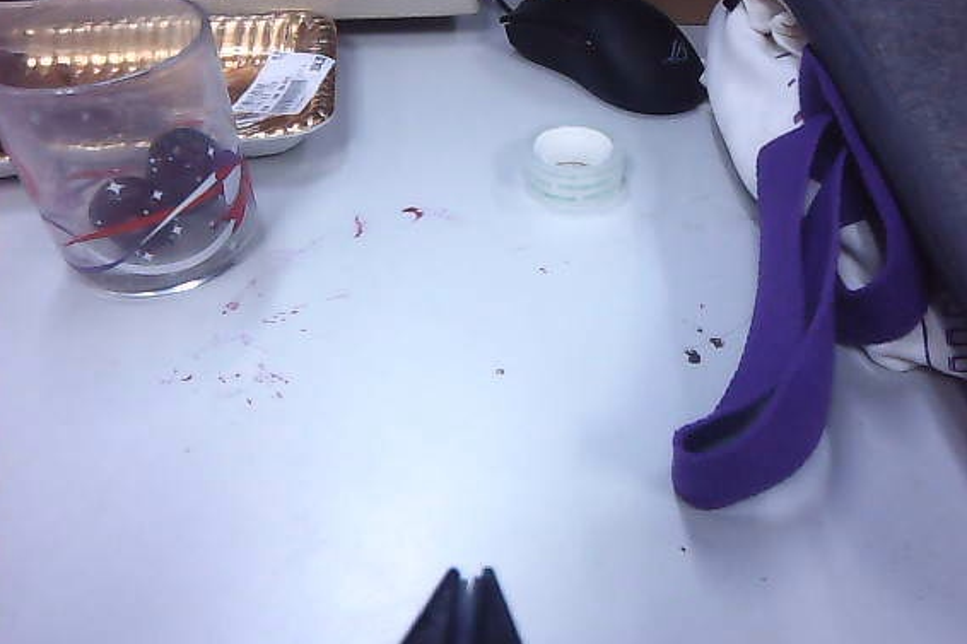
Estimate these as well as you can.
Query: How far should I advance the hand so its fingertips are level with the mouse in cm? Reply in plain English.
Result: The axial distance from the jaws to the mouse is 34.9 centimeters.
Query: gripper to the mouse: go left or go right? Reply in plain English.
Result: To center on the mouse, the arm must translate right.
